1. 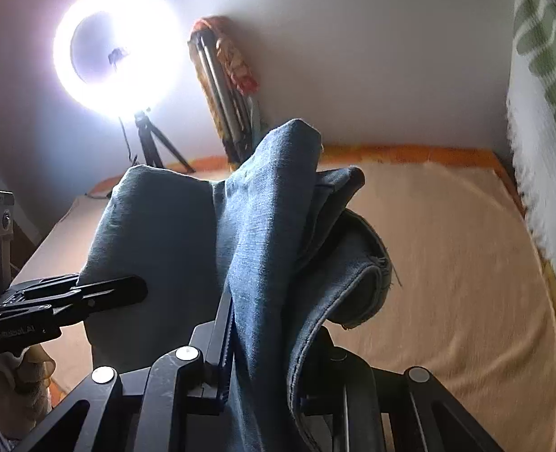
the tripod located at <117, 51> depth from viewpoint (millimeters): 414
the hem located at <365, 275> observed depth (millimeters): 89
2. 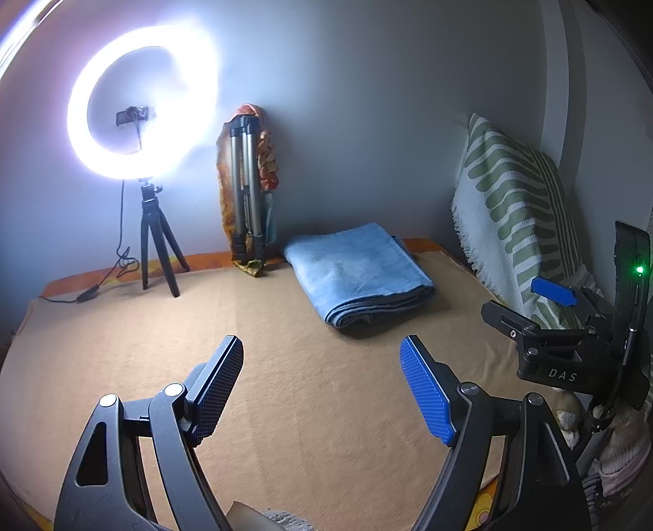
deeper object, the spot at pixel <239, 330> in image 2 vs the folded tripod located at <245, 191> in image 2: folded tripod located at <245, 191> in image 2
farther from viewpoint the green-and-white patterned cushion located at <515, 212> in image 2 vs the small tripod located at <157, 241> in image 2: green-and-white patterned cushion
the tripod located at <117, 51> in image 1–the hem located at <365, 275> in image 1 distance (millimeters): 606
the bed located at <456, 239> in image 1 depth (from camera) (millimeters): 326
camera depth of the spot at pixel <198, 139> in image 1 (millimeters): 659
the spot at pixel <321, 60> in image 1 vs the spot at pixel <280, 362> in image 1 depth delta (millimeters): 378
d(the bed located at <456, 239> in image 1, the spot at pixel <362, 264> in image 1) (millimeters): 323
